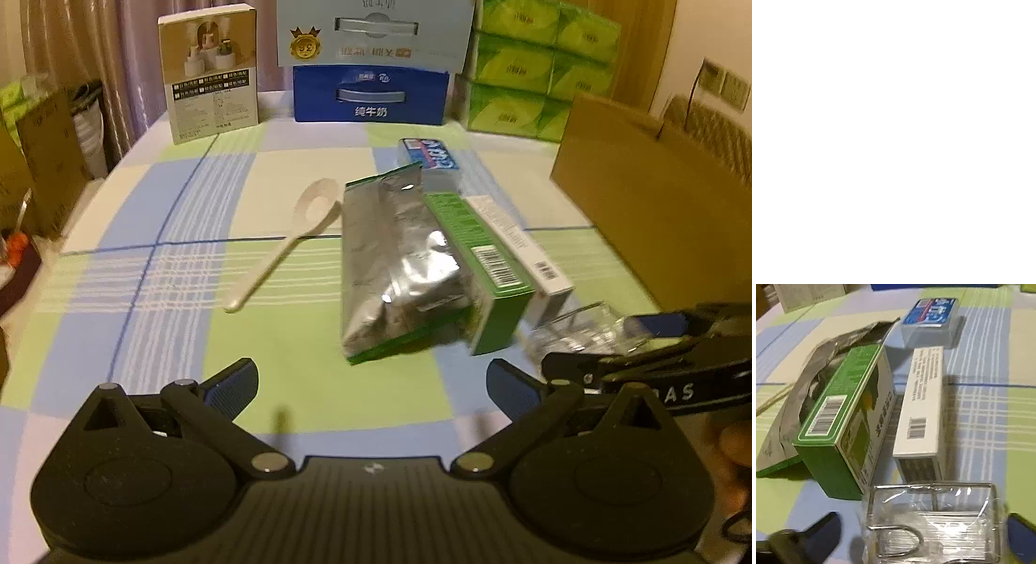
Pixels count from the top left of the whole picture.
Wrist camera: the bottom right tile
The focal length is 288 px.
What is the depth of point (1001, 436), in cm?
20.8
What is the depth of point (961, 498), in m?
0.134
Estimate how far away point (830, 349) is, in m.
0.217
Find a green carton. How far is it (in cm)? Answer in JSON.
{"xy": [846, 420], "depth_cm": 16.3}
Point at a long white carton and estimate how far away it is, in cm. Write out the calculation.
Pixel: (923, 409)
Edges: (899, 415), (943, 414)
Span in pixels = √((943 − 899)² + (415 − 414)²) = 44 px
Physical span ≈ 2.8 cm
Distance = focal length × physical span ÷ span in pixels = 288 × 2.8 ÷ 44 = 18.3 cm
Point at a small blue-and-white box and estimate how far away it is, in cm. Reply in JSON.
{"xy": [933, 317], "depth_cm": 28.5}
